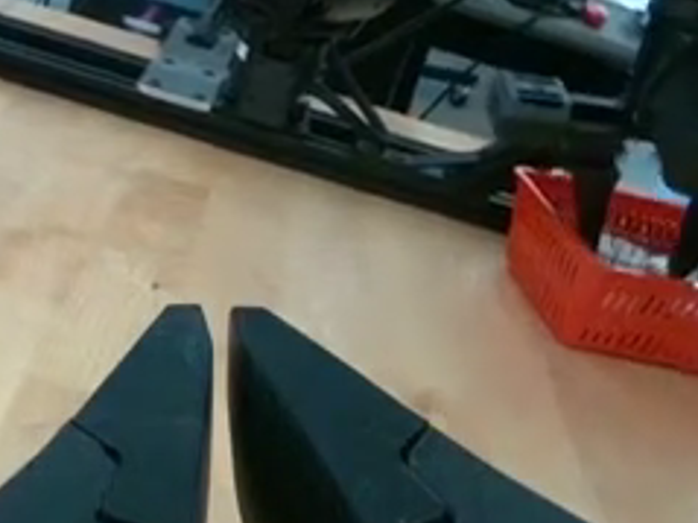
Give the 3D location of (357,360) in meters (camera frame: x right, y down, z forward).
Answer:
(0.002, 0.045, 0.457)

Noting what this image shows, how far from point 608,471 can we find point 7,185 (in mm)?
314

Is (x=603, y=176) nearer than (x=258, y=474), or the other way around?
(x=258, y=474)

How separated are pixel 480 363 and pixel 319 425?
422mm

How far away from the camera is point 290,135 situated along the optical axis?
624mm

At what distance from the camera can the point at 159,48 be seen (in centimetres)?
67.8

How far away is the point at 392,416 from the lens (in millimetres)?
82

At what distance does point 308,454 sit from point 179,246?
0.418 m

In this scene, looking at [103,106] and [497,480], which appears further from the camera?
[103,106]

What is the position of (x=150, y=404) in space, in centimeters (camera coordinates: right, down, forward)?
(-1.7, 1.2, 7.9)

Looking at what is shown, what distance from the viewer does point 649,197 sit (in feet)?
2.046

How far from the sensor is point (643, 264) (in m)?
0.584

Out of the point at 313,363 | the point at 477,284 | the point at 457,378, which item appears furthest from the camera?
the point at 477,284

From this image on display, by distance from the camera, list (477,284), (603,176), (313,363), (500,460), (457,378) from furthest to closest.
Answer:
1. (477,284)
2. (603,176)
3. (457,378)
4. (500,460)
5. (313,363)

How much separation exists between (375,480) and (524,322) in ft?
1.598

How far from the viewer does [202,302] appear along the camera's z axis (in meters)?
0.450

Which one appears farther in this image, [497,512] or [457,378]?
[457,378]

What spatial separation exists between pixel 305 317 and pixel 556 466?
0.125 meters

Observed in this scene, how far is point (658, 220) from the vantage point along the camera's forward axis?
617mm

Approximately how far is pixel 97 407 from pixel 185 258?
406mm

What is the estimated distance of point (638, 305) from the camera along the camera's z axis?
526 millimetres

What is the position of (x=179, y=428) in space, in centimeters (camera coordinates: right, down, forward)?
(-1.4, 1.3, 7.5)

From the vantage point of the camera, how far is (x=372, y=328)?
1.593 feet
